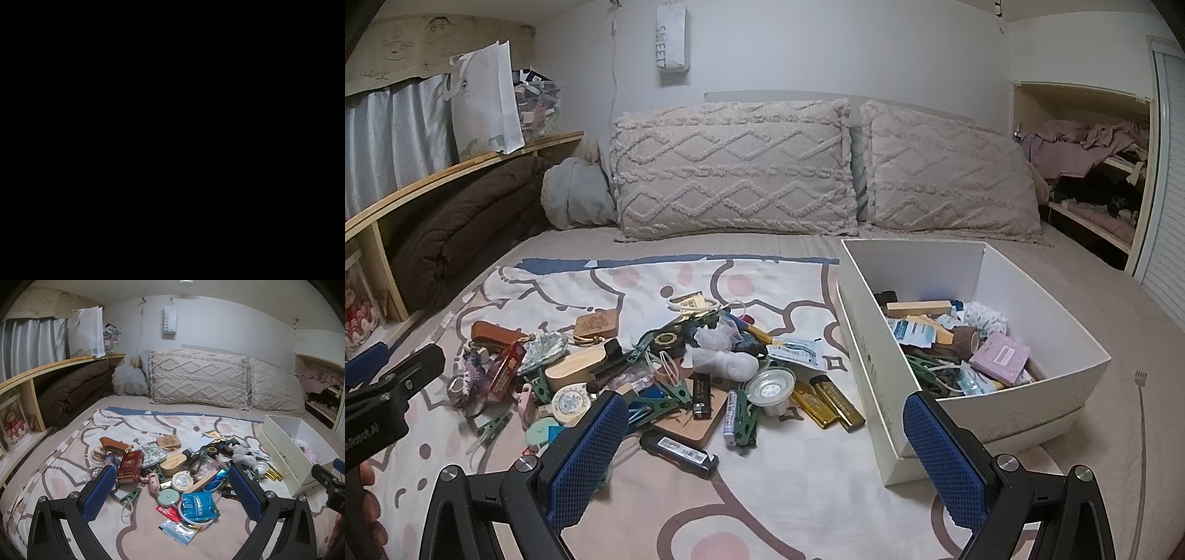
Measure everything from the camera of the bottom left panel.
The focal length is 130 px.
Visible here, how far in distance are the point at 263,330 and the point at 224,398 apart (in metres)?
1.016

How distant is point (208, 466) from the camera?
329 mm

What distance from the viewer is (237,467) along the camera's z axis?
0.096m

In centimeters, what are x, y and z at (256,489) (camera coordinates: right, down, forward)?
(5.6, 4.5, 6.6)

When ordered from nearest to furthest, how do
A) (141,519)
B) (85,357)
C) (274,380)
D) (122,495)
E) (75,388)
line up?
(141,519)
(122,495)
(75,388)
(85,357)
(274,380)

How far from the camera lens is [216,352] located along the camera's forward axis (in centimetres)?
111.1

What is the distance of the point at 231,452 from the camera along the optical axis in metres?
0.391

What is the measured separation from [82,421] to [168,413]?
418mm

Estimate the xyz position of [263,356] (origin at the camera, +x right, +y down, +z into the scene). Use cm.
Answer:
(94.8, -68.3, 105.8)

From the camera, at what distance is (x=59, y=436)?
40.7 centimetres

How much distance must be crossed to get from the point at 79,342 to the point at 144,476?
92.3cm

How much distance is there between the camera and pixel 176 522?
0.657ft

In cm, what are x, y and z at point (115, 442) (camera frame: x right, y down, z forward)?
(-17.2, 6.5, 37.1)

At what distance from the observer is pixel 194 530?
0.184 metres

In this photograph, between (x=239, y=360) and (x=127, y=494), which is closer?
(x=127, y=494)

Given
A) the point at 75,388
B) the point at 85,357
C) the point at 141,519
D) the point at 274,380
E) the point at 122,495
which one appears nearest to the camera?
the point at 141,519

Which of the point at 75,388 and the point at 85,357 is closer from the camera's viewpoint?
the point at 75,388

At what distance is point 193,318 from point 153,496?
1354mm

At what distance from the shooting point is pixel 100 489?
0.074 m

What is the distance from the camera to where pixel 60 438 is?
0.402 metres

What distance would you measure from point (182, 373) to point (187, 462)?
23.38 inches

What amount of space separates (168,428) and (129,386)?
0.513 m

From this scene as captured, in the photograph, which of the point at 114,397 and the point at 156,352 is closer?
the point at 156,352
